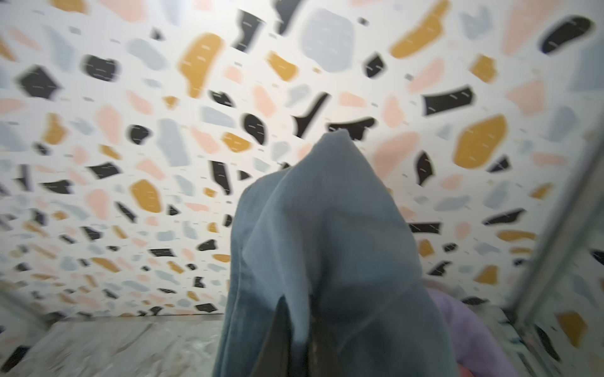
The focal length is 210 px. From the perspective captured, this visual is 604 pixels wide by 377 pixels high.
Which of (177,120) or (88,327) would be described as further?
(88,327)

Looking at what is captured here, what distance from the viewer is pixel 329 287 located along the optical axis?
0.101m

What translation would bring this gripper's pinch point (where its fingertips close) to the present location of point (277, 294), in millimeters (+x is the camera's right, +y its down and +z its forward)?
(-9, 0, 10)

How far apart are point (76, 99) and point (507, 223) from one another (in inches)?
24.91

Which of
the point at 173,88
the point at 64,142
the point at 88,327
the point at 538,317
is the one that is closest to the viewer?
the point at 173,88

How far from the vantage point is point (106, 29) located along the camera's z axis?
0.784 feet

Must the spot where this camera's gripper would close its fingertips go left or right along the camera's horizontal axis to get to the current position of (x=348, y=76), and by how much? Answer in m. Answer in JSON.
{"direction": "right", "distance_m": 0.058}

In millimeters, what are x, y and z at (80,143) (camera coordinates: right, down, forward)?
(-327, -60, 319)

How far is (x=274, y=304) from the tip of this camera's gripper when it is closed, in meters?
0.014

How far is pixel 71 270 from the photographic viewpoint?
0.496 metres

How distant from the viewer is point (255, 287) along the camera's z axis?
112mm

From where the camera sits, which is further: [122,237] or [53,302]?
[53,302]

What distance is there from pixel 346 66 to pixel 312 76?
1.49 inches

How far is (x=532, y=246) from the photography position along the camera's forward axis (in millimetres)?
332

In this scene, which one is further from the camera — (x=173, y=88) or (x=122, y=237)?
(x=122, y=237)

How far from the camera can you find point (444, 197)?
305mm

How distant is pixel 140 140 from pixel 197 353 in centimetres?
42.8

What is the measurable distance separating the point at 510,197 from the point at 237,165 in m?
0.388

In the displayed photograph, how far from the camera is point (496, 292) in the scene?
396 mm

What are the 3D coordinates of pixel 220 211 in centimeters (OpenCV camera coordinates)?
(-13.2, 4.1, 36.4)

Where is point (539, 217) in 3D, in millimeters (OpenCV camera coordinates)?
(349, 42, 305)

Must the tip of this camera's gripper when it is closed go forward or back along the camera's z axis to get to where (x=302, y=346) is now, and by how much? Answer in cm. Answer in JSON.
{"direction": "back", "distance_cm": 2.5}

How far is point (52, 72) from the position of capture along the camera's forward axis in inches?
10.57

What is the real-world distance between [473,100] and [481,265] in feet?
0.922

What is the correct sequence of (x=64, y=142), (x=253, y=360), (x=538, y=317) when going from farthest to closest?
(x=538, y=317)
(x=64, y=142)
(x=253, y=360)

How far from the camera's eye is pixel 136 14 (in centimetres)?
22.9

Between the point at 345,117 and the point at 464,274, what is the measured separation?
352 mm
